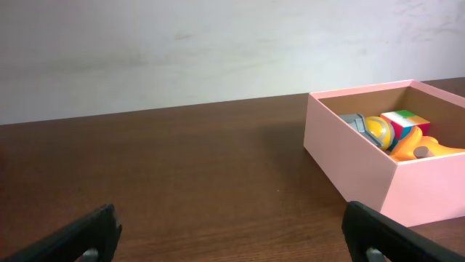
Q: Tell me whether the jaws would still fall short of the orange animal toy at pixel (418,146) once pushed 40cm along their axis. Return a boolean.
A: False
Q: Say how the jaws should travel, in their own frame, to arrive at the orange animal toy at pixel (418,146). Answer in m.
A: Go 0.228m right, 0.070m down and 0.179m forward.
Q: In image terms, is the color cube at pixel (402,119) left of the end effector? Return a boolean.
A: False
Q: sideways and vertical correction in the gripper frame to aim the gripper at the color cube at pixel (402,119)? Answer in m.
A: It's 0.277m right and 0.078m down in the gripper's frame.
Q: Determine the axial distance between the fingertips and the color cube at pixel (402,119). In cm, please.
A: Looks like 28.1cm.
